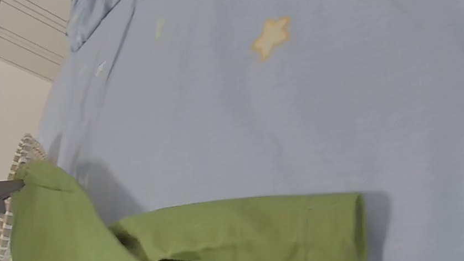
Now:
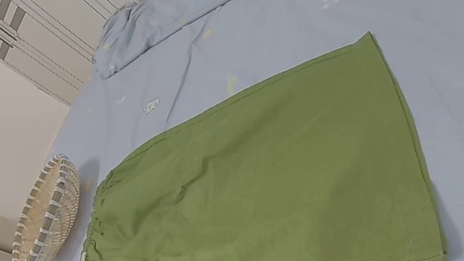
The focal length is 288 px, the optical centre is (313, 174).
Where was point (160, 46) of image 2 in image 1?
[117, 6]
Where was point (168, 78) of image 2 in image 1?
[116, 36]
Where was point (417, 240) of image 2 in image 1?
[317, 196]
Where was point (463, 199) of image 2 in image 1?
[408, 122]
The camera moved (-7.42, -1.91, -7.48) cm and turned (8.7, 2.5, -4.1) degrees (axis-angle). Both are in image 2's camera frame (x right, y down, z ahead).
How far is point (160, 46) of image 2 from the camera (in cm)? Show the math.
In image 1: (117, 6)
Lens distortion: too large to triangulate
Estimated depth ≈ 67.5 cm
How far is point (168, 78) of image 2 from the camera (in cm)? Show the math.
In image 1: (116, 36)
Lens distortion: too large to triangulate
Estimated depth ≈ 53.8 cm
